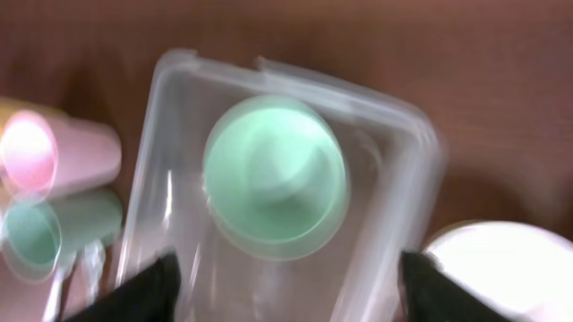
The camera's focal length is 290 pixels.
Query: The gripper must shift which way to line up with the container at (335, 285), left or right?
Result: Right
Query: Euclidean distance, fingertips → the green bowl at (277, 184), in meters? A rough figure will do.
Result: ~0.17 meters
Query: Tell me whether the jaws would still fall short of the container at (335, 285) once pushed 0.28 meters along their axis.
Result: No
